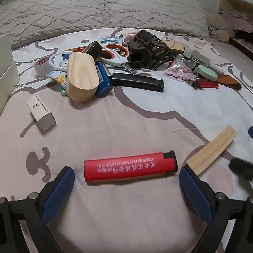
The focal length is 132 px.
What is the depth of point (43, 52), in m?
0.271
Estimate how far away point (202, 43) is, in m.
0.370
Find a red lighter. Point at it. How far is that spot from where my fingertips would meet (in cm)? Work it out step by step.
Where the fingertips would meet: at (125, 165), depth ≈ 13.1 cm
Red lighter: at (130, 167), depth ≈ 10.0 cm
Ahead = object depth - fingertip depth = 10.0 - 13.1 = -3.1 cm
Right of the fingertips ≈ 0.4 cm
Down from the fingertips ≈ -0.7 cm
Straight-line distance = √(ahead² + right² + down²) = √((-3.1)² + 0.4² + (-0.7)²) = 3.2 cm
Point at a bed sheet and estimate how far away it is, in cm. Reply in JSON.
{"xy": [127, 117], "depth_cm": 14.3}
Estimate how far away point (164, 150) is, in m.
0.120
